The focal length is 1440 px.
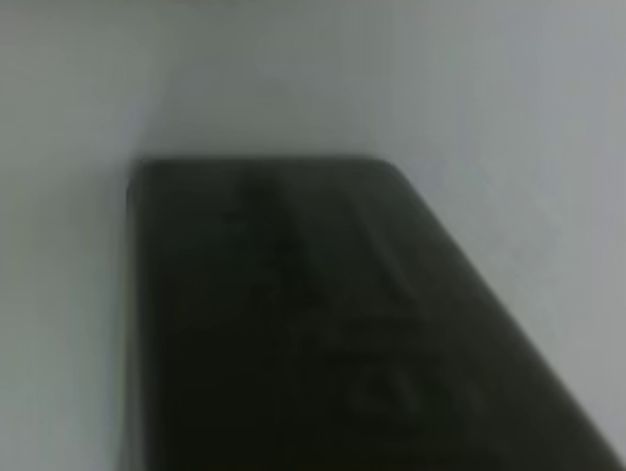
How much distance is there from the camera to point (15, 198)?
15.6cm

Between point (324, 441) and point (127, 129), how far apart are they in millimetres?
66

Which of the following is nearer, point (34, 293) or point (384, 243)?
point (384, 243)

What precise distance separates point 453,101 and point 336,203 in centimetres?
2.2

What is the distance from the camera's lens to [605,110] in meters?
0.164

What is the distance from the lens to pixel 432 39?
0.519ft

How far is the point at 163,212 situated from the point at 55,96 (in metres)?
0.020

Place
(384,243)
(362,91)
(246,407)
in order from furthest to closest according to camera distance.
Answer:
1. (362,91)
2. (384,243)
3. (246,407)

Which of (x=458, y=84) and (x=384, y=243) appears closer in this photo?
(x=384, y=243)

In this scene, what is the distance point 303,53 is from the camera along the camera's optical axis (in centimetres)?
15.6

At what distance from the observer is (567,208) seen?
6.59 inches

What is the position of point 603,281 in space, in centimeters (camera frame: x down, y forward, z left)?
(0.5, 17.1, -3.4)

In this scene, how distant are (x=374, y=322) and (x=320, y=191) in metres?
0.035

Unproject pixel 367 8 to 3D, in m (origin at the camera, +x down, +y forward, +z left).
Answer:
(-0.024, 0.156, -0.006)

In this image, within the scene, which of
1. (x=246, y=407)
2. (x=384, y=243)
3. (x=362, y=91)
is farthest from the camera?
(x=362, y=91)

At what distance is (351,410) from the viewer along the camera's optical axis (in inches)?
4.08

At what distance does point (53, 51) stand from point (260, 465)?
2.79 inches

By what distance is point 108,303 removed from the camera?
0.531ft

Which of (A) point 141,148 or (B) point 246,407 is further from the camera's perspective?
(A) point 141,148

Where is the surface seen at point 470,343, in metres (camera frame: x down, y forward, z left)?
(0.009, 0.117, -0.013)

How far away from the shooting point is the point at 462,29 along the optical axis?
0.520ft

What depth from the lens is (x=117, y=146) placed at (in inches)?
6.16

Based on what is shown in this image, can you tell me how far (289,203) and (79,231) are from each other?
0.026 meters
